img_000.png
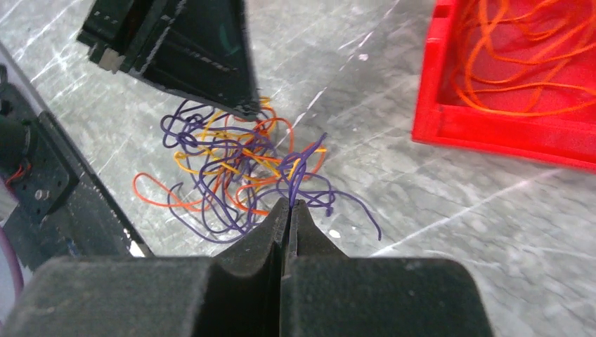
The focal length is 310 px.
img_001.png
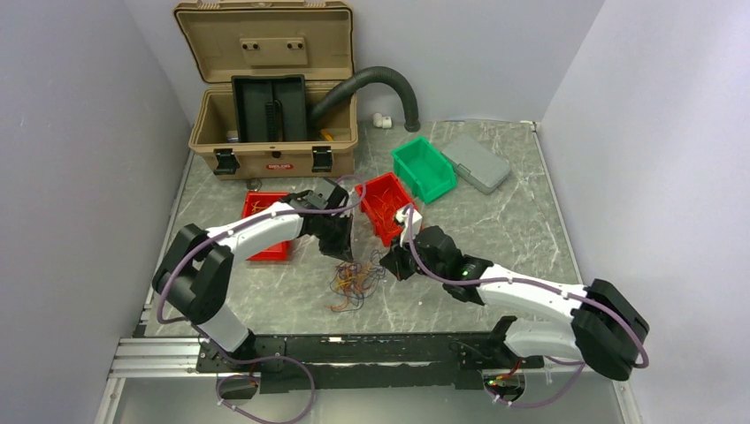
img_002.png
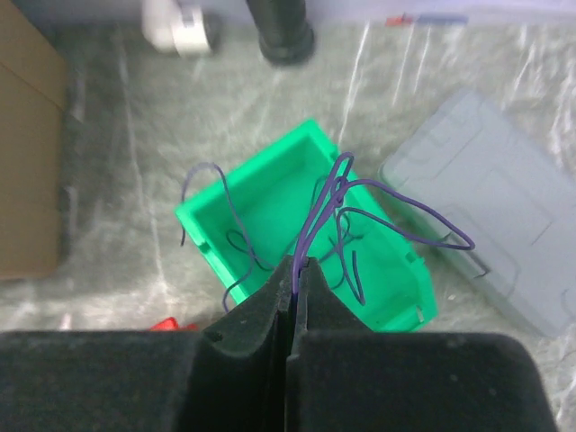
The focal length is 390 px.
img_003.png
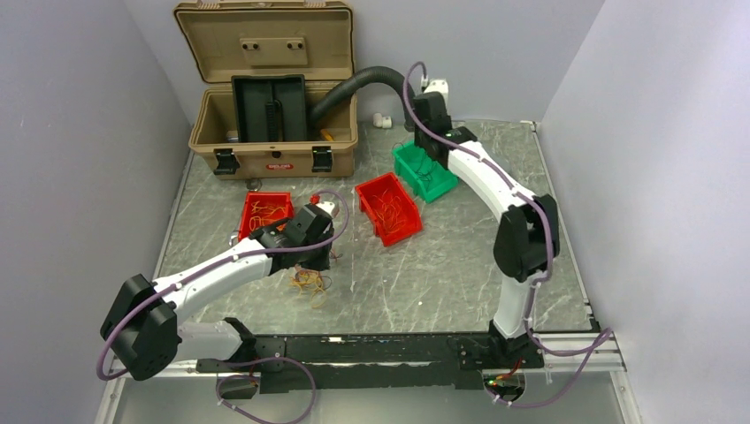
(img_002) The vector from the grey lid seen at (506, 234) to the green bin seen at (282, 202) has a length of 18.8 centimetres.
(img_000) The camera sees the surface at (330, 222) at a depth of 23.4 centimetres.
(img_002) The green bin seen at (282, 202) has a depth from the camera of 35.0 centimetres.
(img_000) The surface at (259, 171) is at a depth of 25.9 centimetres.
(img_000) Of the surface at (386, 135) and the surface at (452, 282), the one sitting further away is the surface at (386, 135).
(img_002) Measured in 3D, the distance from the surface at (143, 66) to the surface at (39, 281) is 21.5 centimetres.
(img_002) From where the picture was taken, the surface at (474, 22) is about 38.1 centimetres away.
